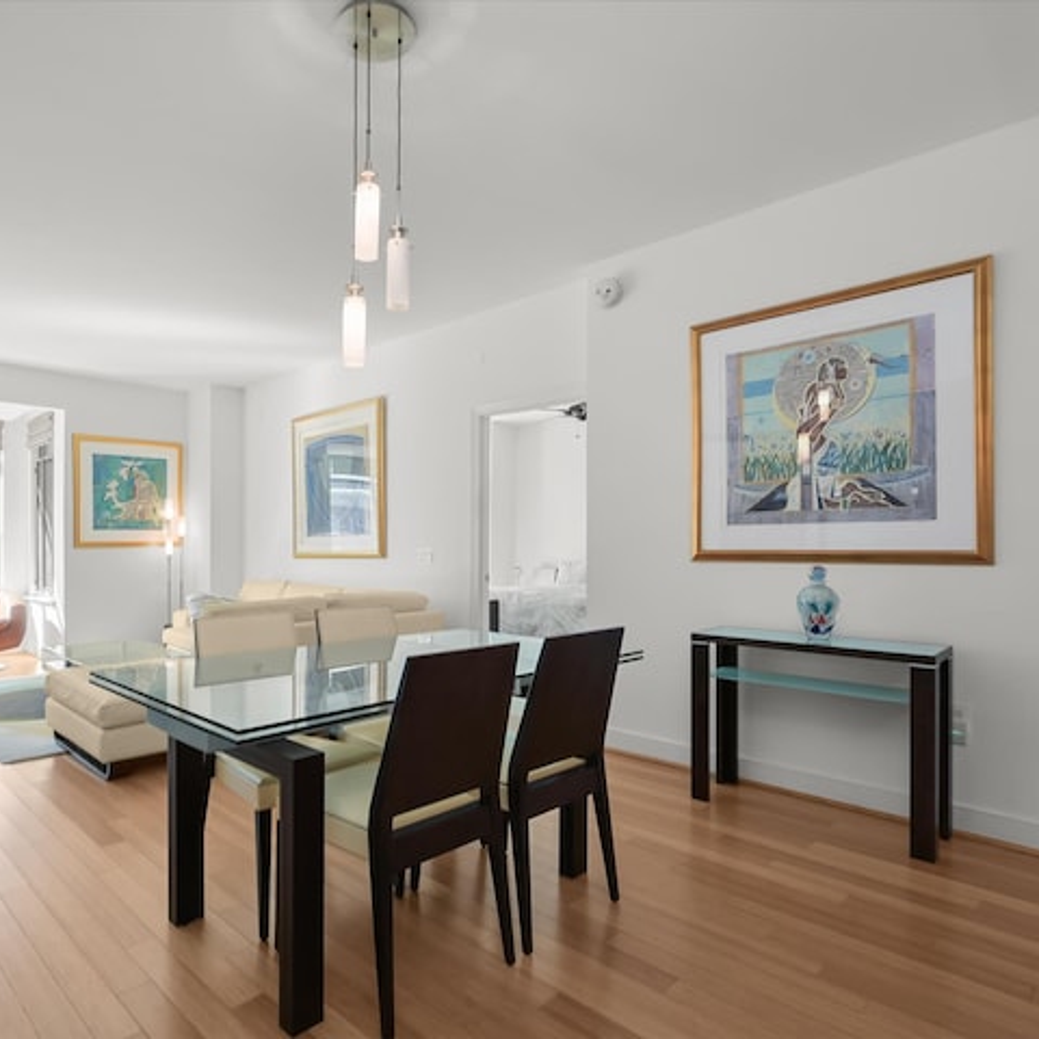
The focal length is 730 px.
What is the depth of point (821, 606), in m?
2.986
